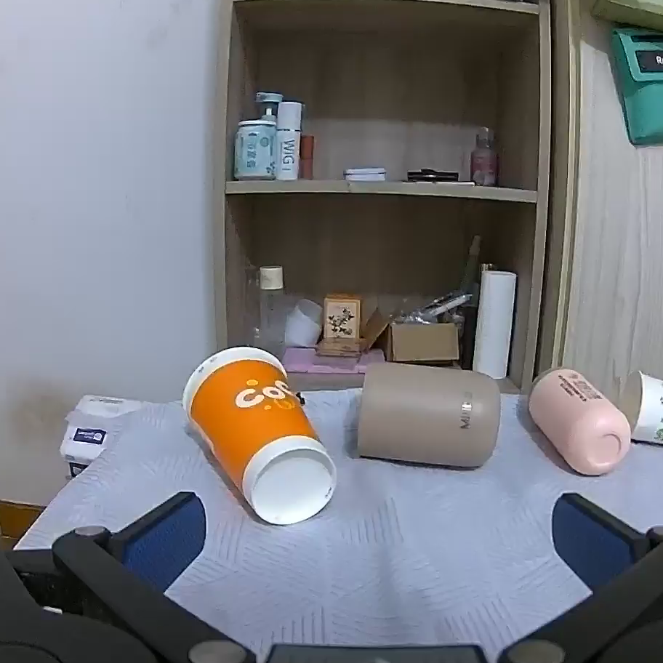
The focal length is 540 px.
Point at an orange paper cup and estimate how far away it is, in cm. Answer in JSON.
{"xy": [258, 432], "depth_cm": 33.8}
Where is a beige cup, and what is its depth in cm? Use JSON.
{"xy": [429, 417], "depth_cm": 39.3}
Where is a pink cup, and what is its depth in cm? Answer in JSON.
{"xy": [581, 421], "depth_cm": 40.1}
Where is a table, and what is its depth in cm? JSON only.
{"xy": [403, 563], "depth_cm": 30.5}
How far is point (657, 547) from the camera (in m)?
0.087
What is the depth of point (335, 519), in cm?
34.8
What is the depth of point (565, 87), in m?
0.677
